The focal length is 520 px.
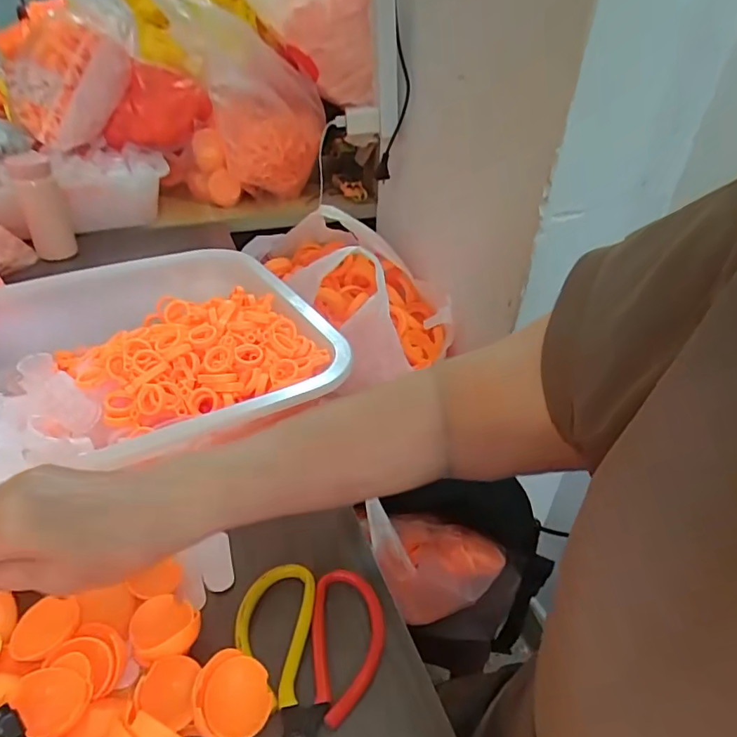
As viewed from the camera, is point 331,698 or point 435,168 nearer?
point 331,698

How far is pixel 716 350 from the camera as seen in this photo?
177 mm

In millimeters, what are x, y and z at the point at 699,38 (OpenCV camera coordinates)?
(296, -294, 498)

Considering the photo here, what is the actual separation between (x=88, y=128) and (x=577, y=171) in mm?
759

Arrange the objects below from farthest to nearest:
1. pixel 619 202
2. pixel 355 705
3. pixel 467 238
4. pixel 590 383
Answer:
pixel 467 238 → pixel 619 202 → pixel 355 705 → pixel 590 383

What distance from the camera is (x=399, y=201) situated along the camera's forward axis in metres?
0.889

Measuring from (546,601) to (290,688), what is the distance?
54.9 cm

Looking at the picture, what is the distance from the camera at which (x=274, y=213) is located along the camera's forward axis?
0.984 meters

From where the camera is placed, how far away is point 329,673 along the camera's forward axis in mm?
294

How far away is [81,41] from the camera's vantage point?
0.814 metres

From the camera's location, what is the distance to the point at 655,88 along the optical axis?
0.510 m

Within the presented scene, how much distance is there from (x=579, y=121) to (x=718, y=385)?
1.346ft

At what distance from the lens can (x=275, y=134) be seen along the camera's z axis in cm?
88.1

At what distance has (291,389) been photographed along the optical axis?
37.9cm

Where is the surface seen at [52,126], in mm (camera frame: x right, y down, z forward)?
(-483, -365, 801)

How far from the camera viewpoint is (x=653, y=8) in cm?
46.0

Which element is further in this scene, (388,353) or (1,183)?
(1,183)

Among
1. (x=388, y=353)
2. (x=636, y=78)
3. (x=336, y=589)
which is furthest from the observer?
(x=388, y=353)

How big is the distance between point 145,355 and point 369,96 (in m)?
0.723

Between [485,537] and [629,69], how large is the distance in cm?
51.2

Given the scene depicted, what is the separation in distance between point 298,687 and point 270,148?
0.846 m

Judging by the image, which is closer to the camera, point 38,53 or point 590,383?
point 590,383

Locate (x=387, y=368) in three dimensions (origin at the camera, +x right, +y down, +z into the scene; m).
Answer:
(0.024, 0.002, 0.684)
